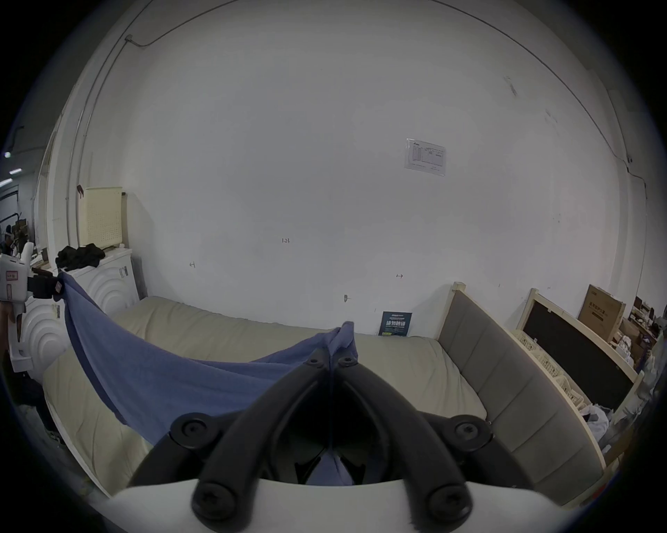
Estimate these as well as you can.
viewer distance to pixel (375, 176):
0.869 metres
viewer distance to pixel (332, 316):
1.088 metres
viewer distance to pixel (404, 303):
1.045 metres
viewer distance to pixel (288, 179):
0.893 metres
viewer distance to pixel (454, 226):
0.908 metres
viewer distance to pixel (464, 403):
0.517 metres
